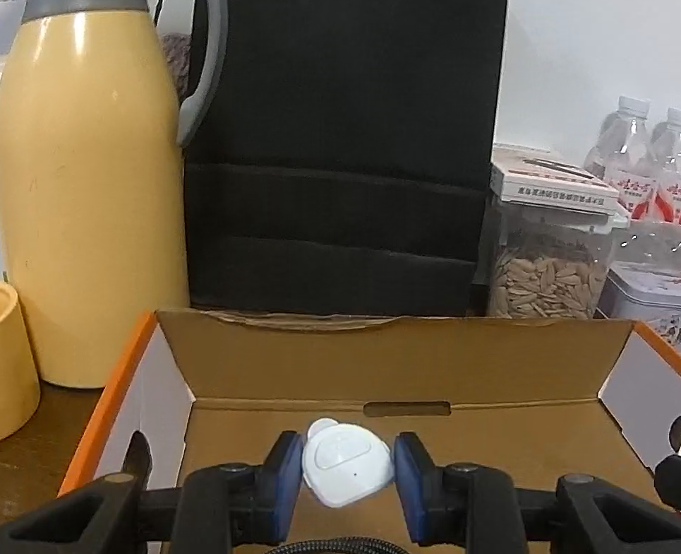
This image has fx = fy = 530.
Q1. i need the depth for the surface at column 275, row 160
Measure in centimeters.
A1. Approximately 42.1 centimeters

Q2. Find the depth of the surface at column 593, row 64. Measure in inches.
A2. Approximately 18.2 inches

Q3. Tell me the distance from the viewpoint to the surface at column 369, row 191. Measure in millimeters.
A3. Approximately 420 millimeters

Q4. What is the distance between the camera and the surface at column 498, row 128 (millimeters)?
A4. Approximately 499 millimeters

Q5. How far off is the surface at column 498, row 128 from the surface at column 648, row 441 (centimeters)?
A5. Approximately 33.3 centimeters

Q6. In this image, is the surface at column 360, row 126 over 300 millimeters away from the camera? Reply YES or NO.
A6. YES

